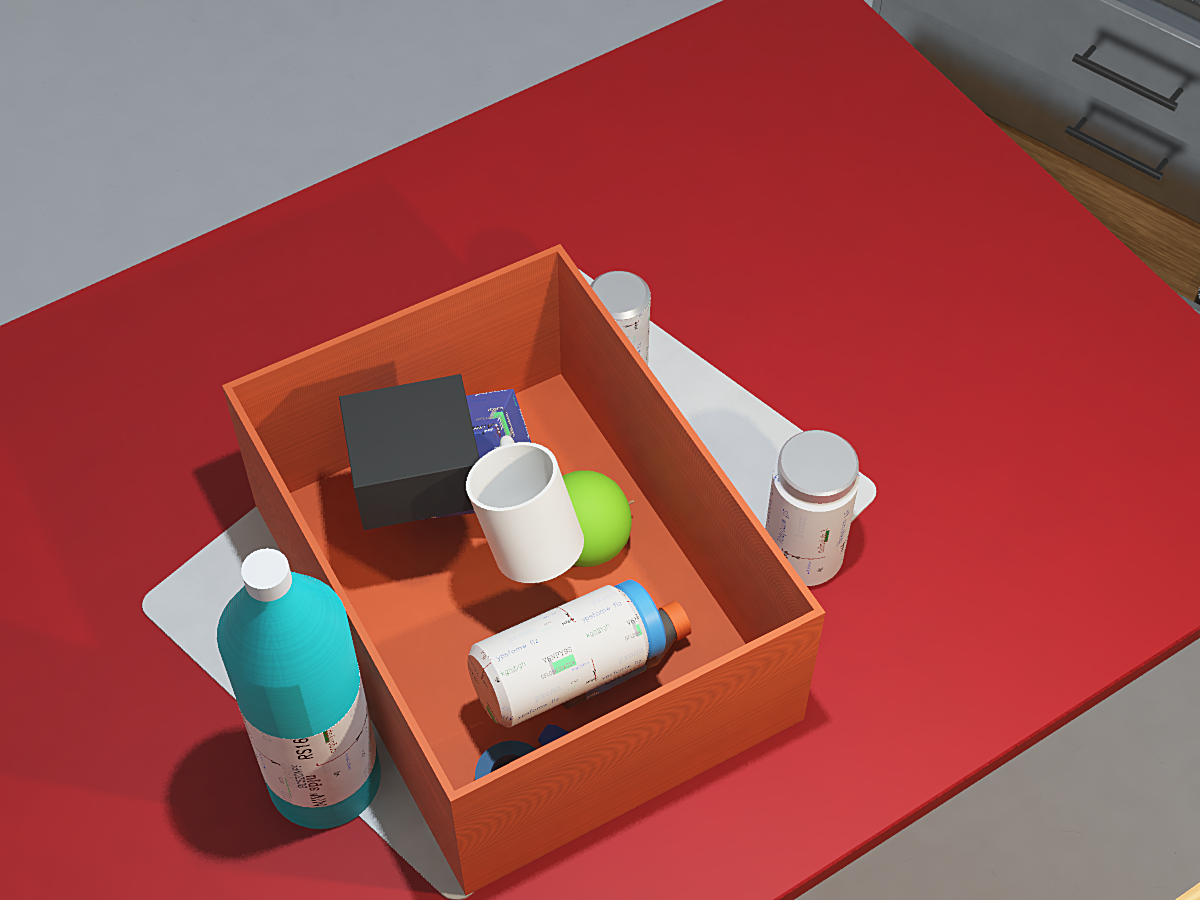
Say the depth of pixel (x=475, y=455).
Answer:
139 centimetres
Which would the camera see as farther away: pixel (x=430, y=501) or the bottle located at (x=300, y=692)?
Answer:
pixel (x=430, y=501)
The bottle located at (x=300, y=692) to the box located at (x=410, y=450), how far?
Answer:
24 centimetres
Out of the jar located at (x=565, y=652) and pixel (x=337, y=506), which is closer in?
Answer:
the jar located at (x=565, y=652)
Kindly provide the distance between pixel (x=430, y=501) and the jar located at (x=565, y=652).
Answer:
16 centimetres
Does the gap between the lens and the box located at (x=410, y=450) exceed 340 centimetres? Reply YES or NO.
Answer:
NO
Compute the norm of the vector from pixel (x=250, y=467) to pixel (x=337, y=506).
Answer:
10 centimetres
